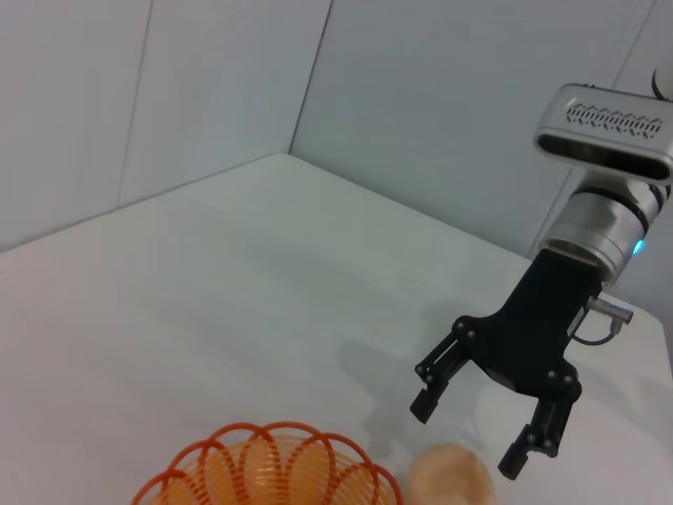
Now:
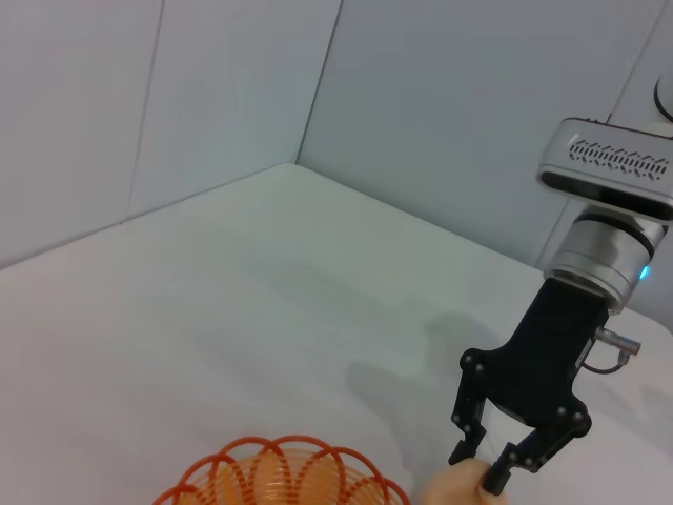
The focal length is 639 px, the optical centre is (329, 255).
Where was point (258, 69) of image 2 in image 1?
[249, 58]
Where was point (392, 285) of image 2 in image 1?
[384, 275]
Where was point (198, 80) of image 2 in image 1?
[188, 68]
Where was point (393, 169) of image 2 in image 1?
[386, 160]
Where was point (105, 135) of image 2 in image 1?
[95, 122]
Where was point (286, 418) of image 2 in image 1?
[277, 405]
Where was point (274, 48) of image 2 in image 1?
[266, 37]
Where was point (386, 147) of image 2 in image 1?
[379, 138]
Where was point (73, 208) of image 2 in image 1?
[62, 197]
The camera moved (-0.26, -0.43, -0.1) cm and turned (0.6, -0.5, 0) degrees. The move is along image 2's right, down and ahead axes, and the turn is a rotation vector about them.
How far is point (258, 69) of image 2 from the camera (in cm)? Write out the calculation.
Same point in image 1: (249, 58)
Lens distortion: small
With the camera's turn undone = (249, 58) rotated by (-0.6, 0.5, 0) degrees = (255, 66)
Shift in x = 255 - 258 = -3 px, too small to triangulate
Estimated depth ~ 78.2 cm
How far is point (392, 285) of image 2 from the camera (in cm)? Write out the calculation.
Same point in image 1: (384, 275)
Lens distortion: small
With the camera's turn undone = (384, 275) rotated by (-0.6, 0.5, 0) degrees = (390, 282)
Shift in y = 282 - 285 = -3 px, too small to triangulate
Estimated depth ~ 73.6 cm
